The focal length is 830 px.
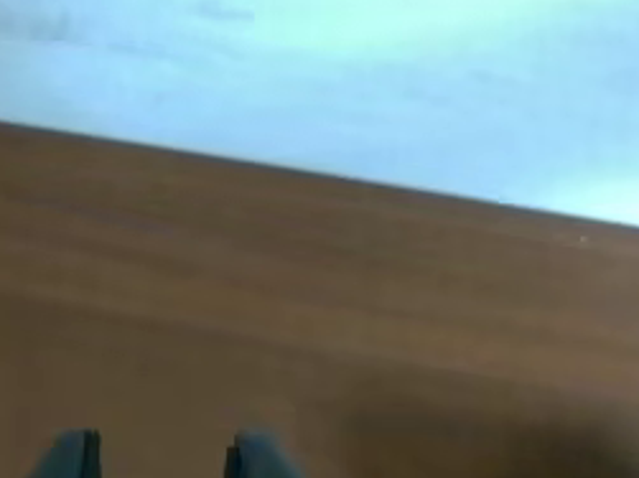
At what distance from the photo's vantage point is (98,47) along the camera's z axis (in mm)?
580

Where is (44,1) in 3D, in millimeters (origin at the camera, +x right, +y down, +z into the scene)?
(-190, -165, 543)

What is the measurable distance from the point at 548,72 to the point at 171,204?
295 millimetres

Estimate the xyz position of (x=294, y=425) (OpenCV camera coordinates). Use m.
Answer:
(-0.020, 0.130, 0.596)

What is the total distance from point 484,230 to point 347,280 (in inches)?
4.96

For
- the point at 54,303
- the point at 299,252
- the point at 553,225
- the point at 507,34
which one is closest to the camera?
the point at 507,34

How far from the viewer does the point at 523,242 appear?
702 millimetres

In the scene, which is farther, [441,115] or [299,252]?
[299,252]

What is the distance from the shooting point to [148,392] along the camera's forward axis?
1.927 feet

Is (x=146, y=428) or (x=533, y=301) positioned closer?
(x=146, y=428)

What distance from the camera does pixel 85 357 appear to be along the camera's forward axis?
0.590 metres

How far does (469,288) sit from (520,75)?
0.177m

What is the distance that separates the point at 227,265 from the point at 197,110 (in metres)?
0.124

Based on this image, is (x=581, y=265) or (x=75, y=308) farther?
(x=581, y=265)

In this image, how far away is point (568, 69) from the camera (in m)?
0.571

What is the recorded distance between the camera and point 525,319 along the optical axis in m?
0.669

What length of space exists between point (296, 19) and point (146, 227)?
0.211 m

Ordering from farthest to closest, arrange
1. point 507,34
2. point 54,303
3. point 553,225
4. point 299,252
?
point 553,225 > point 299,252 > point 54,303 > point 507,34

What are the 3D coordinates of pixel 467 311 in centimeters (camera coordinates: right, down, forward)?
(10.8, 5.4, 66.4)

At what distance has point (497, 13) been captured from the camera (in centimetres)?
53.0

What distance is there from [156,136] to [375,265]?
0.206 meters

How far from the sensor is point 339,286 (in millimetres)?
655

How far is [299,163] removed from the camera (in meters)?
0.694
